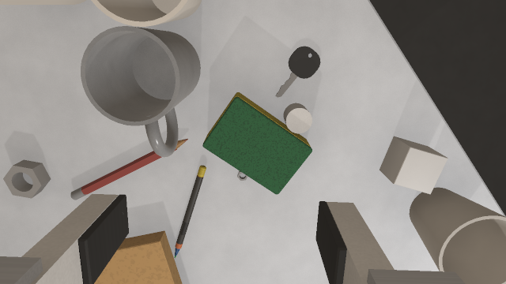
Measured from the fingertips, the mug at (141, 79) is 24.0 cm away.
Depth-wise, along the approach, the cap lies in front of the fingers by 19.8 cm.
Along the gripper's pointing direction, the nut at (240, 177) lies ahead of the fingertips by 22.1 cm.
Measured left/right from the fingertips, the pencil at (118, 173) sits 12.7 cm to the left.
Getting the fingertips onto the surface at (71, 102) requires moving 16.8 cm to the left, 0.5 cm up and 22.0 cm forward.
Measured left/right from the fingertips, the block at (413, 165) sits 15.4 cm to the right.
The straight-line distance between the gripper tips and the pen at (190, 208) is 24.8 cm.
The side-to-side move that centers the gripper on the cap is 4.9 cm to the right.
